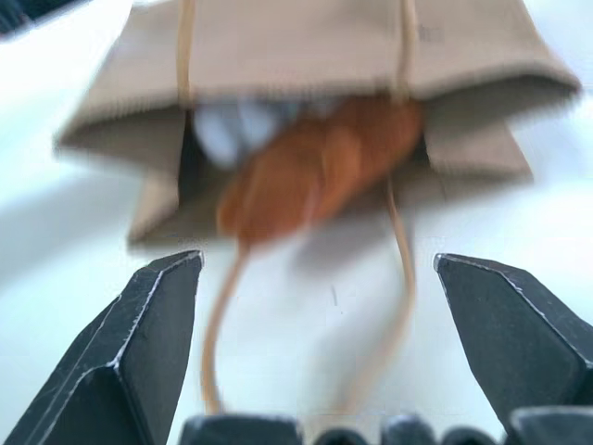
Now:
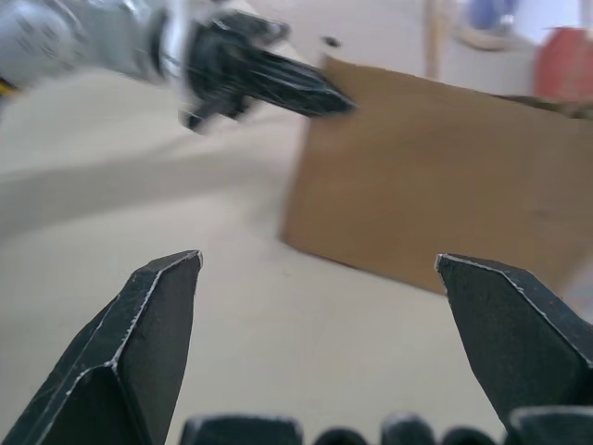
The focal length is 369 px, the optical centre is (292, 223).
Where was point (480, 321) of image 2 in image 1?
on the gripper
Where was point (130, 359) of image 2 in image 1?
on the gripper
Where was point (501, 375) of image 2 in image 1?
on the gripper
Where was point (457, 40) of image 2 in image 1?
out of view
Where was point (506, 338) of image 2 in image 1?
on the gripper
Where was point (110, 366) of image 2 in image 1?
on the gripper
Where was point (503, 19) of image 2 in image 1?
out of view
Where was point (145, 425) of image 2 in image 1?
on the gripper
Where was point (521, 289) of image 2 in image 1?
on the gripper
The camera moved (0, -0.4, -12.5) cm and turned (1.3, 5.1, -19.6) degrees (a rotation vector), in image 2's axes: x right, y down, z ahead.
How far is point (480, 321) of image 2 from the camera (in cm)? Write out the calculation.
Match in image 1: it moves with the camera, so can't triangulate
Estimated depth: about 8.3 cm
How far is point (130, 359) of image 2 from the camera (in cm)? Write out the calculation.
Match in image 1: it moves with the camera, so can't triangulate
Estimated depth: about 6.0 cm
